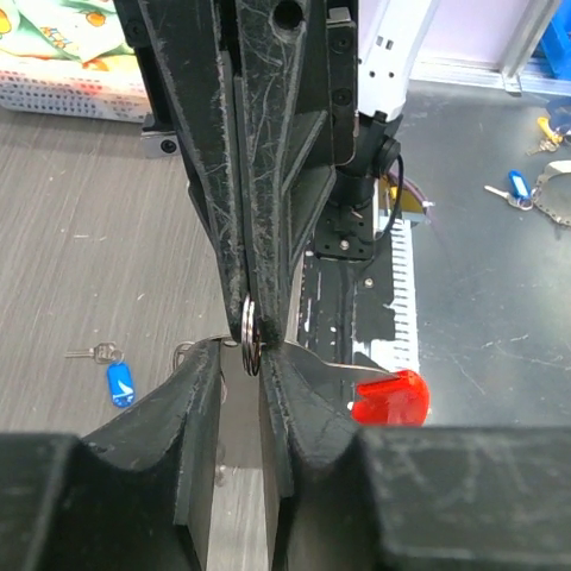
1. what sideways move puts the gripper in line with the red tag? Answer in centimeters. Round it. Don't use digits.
Right by five centimetres.
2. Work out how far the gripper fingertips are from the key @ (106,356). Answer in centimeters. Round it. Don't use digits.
Forty-one centimetres.
